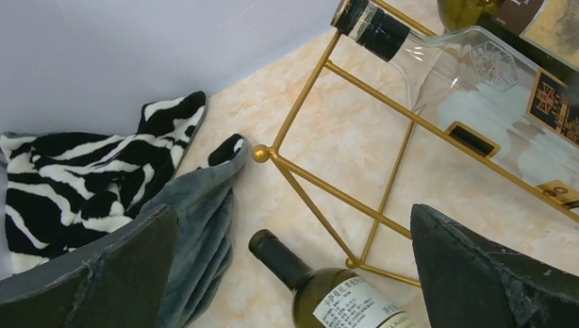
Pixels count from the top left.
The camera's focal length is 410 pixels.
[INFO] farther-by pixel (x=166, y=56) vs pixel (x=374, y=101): 3.9 in.
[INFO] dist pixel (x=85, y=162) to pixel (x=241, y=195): 10.8 in.
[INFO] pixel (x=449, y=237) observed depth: 4.5 in.
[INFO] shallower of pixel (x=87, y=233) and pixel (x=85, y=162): Pixel (x=87, y=233).
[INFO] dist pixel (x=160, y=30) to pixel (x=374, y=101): 12.8 in.
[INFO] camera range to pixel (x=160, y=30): 23.2 in.
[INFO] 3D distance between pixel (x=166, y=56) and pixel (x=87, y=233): 11.1 in.
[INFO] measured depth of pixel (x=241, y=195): 20.5 in.
